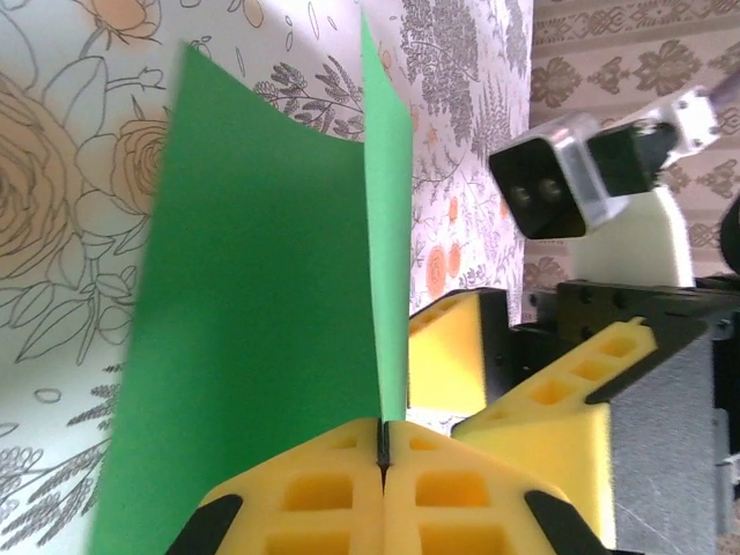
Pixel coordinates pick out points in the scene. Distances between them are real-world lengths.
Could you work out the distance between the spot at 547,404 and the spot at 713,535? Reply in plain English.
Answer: 2 inches
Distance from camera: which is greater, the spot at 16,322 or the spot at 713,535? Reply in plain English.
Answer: The spot at 713,535 is farther.
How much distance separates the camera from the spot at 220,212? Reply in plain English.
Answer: Approximately 5 inches.
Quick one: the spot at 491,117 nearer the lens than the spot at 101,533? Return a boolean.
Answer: false
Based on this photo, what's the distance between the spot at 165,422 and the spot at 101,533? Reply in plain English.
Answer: Approximately 1 inch.
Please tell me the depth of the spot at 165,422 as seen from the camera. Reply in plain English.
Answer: I'd estimate 5 inches.
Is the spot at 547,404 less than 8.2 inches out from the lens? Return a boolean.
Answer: true
